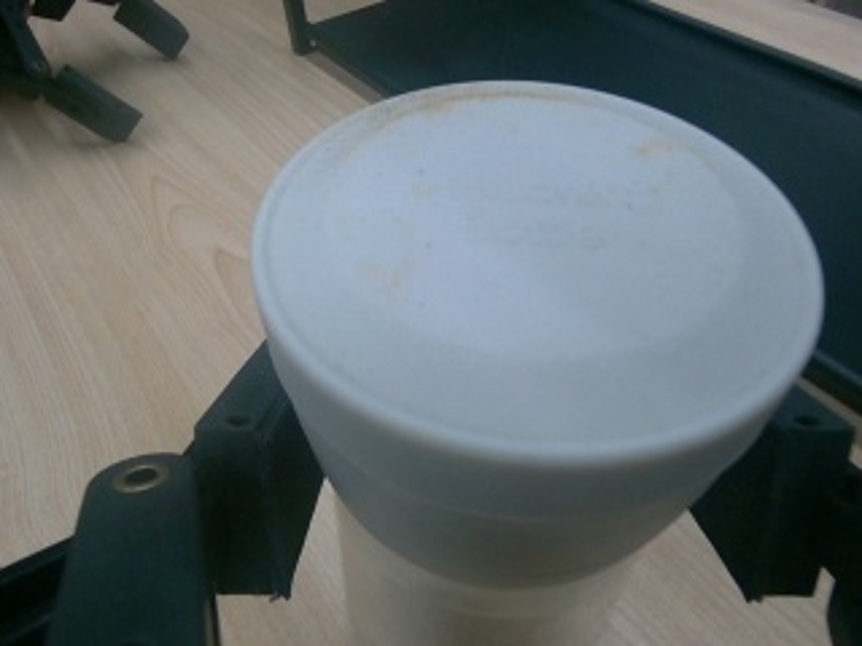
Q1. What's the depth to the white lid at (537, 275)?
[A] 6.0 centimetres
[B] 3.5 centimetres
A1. A

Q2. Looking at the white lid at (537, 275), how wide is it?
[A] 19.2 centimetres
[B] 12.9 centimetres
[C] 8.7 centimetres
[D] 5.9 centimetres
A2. D

